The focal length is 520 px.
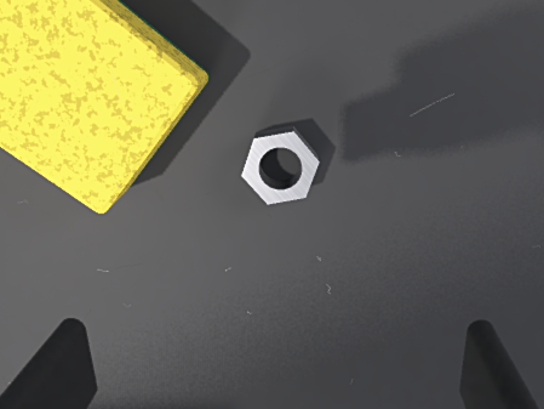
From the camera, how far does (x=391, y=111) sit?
0.825 ft

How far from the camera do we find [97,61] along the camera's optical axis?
20.8 centimetres

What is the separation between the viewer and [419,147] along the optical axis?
25.7cm

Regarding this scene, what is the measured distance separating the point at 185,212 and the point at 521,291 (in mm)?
189

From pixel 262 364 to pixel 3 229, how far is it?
15.5cm

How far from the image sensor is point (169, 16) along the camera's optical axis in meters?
0.241

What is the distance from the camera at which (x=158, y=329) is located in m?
0.291

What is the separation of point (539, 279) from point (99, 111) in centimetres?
23.9

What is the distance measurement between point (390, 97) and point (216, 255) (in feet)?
0.394

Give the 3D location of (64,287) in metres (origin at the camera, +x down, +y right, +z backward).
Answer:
(0.044, -0.110, -0.284)

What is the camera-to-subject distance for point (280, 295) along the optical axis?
283mm

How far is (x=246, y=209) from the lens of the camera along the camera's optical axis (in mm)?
268

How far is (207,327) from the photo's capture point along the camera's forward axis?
29.0 cm

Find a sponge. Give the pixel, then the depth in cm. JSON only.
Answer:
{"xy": [49, 62], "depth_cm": 20.9}

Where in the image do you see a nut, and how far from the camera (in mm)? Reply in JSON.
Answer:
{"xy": [285, 186], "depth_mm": 252}

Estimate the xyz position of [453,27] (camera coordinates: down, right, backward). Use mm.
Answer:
(-82, 84, -239)
